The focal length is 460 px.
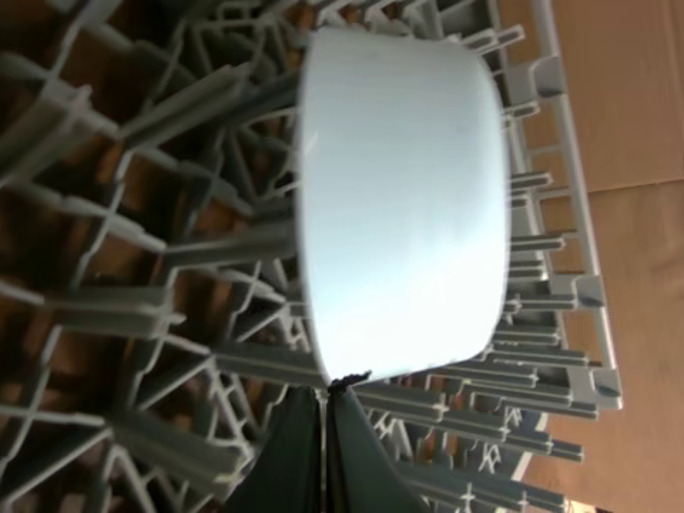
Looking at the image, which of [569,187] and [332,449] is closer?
[332,449]

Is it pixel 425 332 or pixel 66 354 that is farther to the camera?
pixel 66 354

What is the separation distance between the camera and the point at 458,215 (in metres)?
0.130

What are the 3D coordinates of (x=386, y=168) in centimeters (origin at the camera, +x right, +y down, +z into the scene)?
(1.2, -2.3, 12.3)

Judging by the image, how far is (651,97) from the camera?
0.377 m

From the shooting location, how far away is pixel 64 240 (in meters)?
0.181

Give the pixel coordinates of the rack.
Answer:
[76, 285]

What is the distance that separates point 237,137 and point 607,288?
15.54 inches

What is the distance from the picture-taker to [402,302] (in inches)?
5.10

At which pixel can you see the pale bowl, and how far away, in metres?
(396, 200), 0.124 metres

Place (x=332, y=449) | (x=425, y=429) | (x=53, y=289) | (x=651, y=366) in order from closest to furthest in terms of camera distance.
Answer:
(x=332, y=449), (x=53, y=289), (x=425, y=429), (x=651, y=366)

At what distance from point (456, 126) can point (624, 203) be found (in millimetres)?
362

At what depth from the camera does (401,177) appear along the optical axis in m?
0.124

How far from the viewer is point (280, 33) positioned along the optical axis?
262 millimetres

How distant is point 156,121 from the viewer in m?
0.178

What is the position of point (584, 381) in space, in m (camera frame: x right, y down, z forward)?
(0.234, 0.120, 0.459)

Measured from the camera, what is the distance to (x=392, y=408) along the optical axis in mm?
234

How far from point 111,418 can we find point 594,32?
1.415 ft
